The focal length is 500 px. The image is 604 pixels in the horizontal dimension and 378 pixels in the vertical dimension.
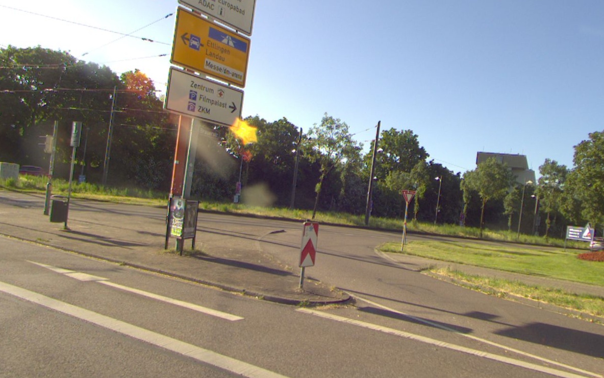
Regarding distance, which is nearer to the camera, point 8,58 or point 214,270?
point 214,270

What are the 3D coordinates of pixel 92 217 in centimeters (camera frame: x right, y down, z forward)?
(-901, 118, 2185)

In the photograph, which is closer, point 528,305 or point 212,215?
point 528,305

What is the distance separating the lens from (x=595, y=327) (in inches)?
378

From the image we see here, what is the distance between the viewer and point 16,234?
42.0 ft

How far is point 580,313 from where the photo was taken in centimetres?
1045

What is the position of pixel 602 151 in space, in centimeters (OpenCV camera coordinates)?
(1962, -231, 3243)

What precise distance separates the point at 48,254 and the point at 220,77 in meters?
5.32

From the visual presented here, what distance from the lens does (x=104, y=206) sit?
1162 inches

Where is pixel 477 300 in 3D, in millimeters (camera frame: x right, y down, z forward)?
(3977, 2434, 11216)

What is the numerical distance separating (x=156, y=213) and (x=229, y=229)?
703 cm

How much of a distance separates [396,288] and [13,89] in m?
53.9

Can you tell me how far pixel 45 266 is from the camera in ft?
29.7

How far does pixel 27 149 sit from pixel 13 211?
38.4 meters

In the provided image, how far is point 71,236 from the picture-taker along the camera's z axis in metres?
13.6

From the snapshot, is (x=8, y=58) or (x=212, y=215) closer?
(x=212, y=215)

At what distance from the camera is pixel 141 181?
61002mm

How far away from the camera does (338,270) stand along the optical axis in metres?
13.3

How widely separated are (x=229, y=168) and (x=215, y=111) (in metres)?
57.0

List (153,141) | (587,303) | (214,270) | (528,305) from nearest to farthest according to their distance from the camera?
(214,270) → (528,305) → (587,303) → (153,141)

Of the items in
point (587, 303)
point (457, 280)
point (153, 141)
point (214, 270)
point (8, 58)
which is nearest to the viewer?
point (214, 270)

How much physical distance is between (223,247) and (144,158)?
2028 inches

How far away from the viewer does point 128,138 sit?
182ft
